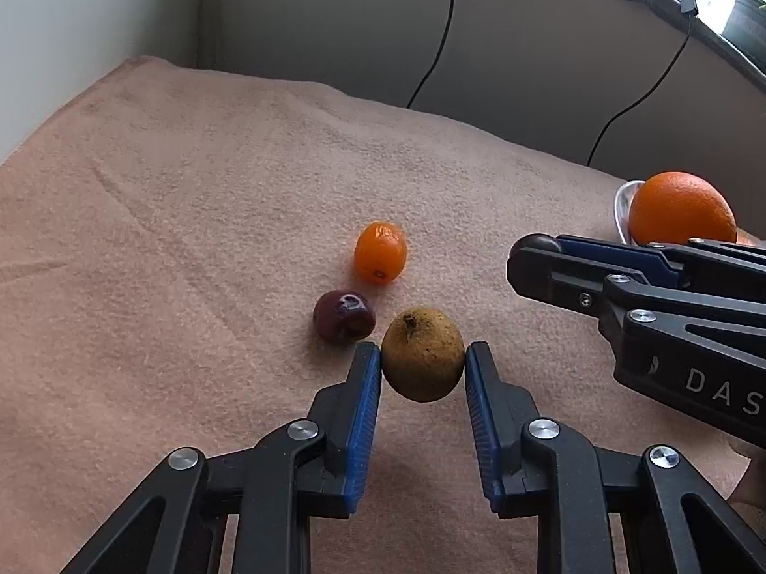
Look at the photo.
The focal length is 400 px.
Input: gripper aperture needed for the round brown fruit at x=422, y=351?
[A] 2 in
[B] 1 in
Output: [B] 1 in
Input: Edge to edge, how wide is the small dark red fruit at x=341, y=316? Give it in inches. A rough figure will do.
Output: 1 in.
Input: How far into the scene is the small dark red fruit at x=341, y=316, counting from the camera?
[A] 6 in
[B] 4 in
Output: [A] 6 in
